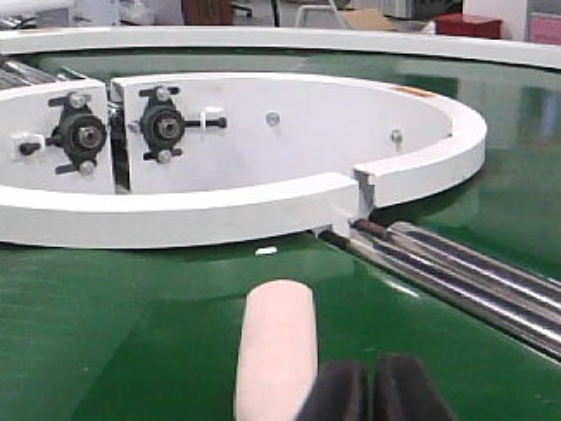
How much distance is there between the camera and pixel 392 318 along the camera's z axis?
22.40 inches

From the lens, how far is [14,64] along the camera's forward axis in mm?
1479

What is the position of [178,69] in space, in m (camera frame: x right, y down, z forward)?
(-0.175, -0.246, 1.509)

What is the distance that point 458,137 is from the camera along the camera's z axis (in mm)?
880

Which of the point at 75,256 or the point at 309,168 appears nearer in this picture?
the point at 75,256

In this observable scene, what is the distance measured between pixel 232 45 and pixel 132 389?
1326 millimetres

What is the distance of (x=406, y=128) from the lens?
108.8 centimetres

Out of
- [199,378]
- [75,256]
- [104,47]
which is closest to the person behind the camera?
[199,378]

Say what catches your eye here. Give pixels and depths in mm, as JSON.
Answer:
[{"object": "broom", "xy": [275, 364], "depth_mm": 395}]

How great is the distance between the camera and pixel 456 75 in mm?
1442

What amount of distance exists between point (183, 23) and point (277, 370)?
1.873 meters

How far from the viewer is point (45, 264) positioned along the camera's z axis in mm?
659

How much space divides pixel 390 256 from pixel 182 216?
167mm

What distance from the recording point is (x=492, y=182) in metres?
0.868

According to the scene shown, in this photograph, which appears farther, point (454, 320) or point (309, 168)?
point (309, 168)

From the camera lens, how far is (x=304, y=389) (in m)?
0.376

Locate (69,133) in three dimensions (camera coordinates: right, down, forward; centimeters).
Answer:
(-26.2, -9.7, 110.2)

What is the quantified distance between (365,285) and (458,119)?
39.1 centimetres
